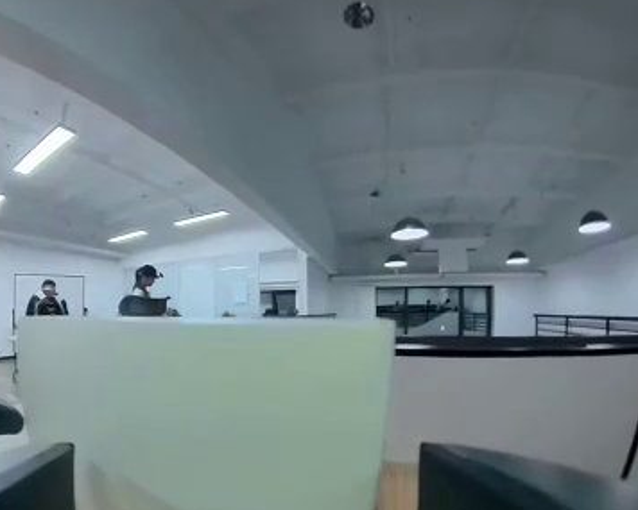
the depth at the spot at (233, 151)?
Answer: 207 cm.
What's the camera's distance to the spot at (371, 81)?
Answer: 295 cm.
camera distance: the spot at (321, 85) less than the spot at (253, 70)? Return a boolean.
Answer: False
